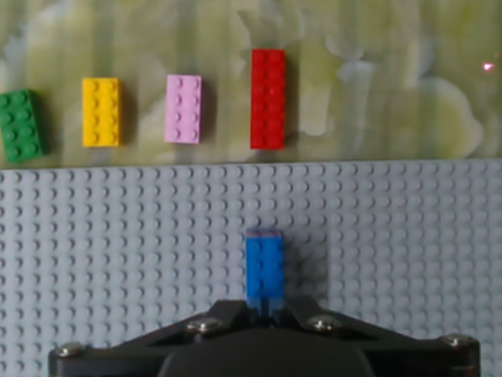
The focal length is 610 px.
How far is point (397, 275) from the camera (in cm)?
29.2
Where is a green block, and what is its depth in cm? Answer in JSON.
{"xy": [14, 104], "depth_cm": 27.7}
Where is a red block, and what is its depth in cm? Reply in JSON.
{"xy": [268, 58], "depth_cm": 28.3}
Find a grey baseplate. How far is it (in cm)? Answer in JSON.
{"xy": [8, 261], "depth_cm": 28.2}
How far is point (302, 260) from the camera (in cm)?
29.0
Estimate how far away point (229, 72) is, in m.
0.292
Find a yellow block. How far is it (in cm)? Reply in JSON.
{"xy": [101, 90], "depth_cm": 27.8}
